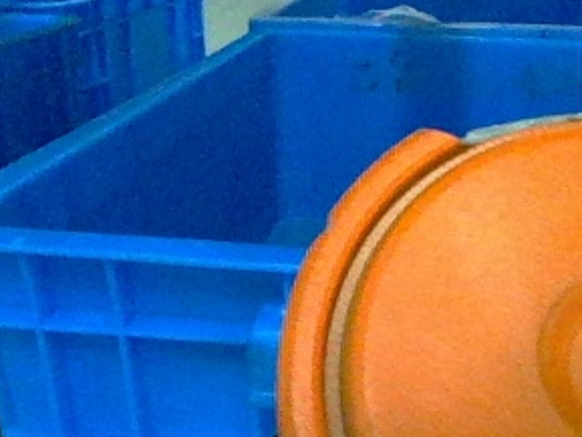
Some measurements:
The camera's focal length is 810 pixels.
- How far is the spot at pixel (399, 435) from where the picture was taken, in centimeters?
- The camera is 6.4 cm from the spot at pixel (399, 435).
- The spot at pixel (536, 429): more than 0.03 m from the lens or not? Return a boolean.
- True
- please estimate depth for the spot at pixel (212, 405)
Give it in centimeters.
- 26.1 cm from the camera.
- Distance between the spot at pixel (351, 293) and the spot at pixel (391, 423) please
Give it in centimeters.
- Looks like 1.1 cm.
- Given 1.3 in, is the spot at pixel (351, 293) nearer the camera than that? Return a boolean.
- False
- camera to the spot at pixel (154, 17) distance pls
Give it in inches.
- About 36.7 in.
